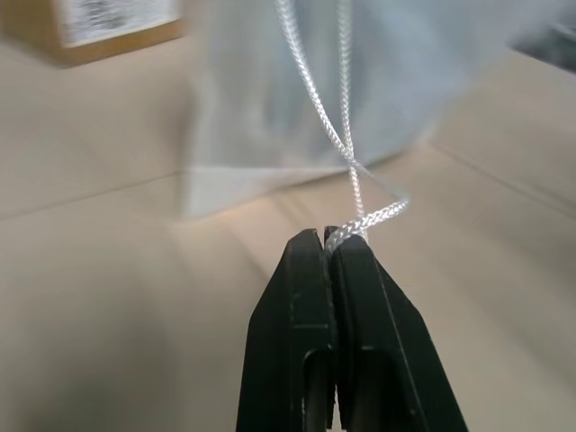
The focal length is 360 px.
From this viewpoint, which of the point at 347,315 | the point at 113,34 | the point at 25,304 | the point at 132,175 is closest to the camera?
the point at 347,315

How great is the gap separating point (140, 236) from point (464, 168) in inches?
8.56

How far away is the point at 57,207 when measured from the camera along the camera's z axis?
15.6cm

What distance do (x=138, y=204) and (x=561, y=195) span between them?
273mm

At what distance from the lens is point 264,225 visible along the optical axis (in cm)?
16.9

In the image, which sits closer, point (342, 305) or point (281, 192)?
point (342, 305)

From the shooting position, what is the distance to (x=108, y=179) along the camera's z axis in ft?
0.572

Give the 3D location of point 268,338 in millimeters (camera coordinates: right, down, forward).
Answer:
(-3, 21, 60)

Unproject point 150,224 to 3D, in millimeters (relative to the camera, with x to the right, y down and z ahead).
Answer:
(-61, 3, 157)

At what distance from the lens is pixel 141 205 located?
16.4cm

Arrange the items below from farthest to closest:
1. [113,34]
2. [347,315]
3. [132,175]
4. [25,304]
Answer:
[113,34] → [132,175] → [25,304] → [347,315]

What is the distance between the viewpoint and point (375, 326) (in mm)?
60

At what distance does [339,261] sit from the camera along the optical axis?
74mm

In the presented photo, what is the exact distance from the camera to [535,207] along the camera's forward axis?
0.753 ft

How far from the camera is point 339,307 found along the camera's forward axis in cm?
6.6

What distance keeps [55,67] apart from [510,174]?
0.344m

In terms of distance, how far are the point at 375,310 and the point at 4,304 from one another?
0.124m

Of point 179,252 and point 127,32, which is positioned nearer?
point 179,252

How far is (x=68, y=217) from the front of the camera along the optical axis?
0.500 feet

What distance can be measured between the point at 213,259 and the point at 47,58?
22.8 centimetres

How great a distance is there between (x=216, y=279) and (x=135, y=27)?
0.824 ft

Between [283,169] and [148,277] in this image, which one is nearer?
[148,277]

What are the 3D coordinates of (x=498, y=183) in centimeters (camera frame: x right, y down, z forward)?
(14.6, -2.4, 24.4)
